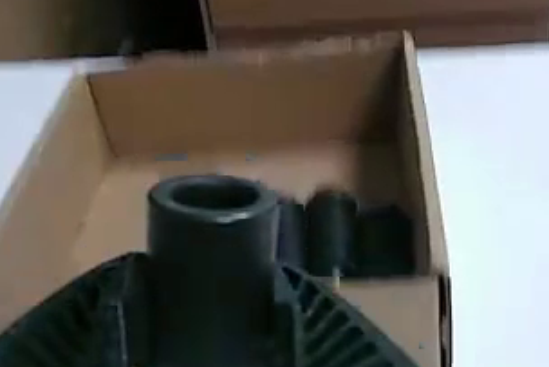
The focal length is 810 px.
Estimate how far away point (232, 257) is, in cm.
12.1
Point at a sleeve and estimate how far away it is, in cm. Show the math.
Location: (206, 308)
Endpoints: (156, 308), (276, 309)
Span in the image = √((276 − 156)² + (309 − 308)²) = 120 px
Actual span ≈ 1.9 cm
Distance from the camera = focal length × actual span / span in the image = 810 × 1.9 / 120 = 12.8 cm
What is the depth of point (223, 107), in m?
0.364
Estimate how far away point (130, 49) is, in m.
1.461
